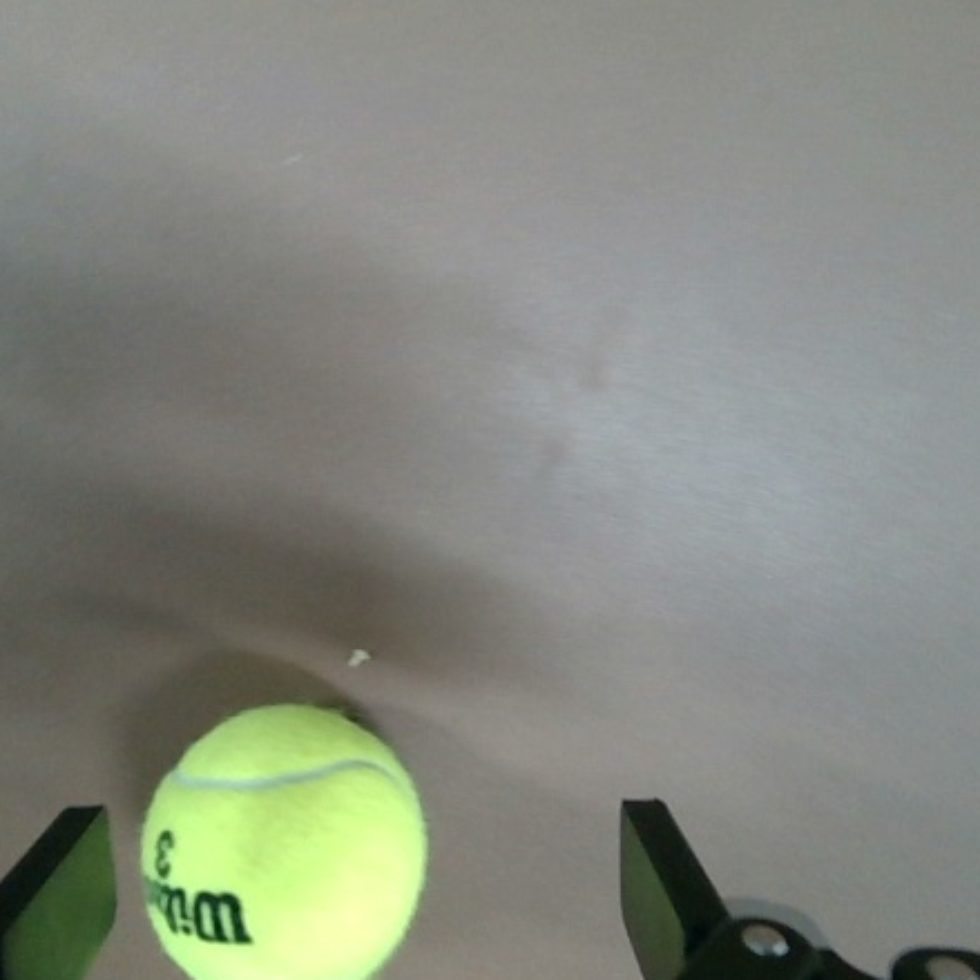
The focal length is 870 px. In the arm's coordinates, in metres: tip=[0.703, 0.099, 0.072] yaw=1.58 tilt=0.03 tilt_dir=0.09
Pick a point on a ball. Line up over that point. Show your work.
Ball: at (289, 856)
Spot straight below the gripper: (377, 742)
Offset right in the picture ≈ -0.018 m
Offset up in the picture ≈ -0.014 m
Picture right, in the arm's axes = (cos(yaw), sin(yaw)) = (cos(1.58), sin(1.58)) = (-0.009, 1.000)
Picture up, in the arm's axes = (-sin(yaw), cos(yaw)) = (-1.000, -0.009)
Move = offset right × picture right + offset up × picture up = -0.018 × (-0.009, 1.000) + (-0.014) × (-1.000, -0.009) = (0.014, -0.018) m
Goal = tip + move = (0.703, 0.099) + (0.014, -0.018) = (0.717, 0.081) m
Length of the move = √(0.014² + (-0.018)²) = 0.023 m
Lined up already (within 0.02 m)? 0.023 ≥ 0.02, so no
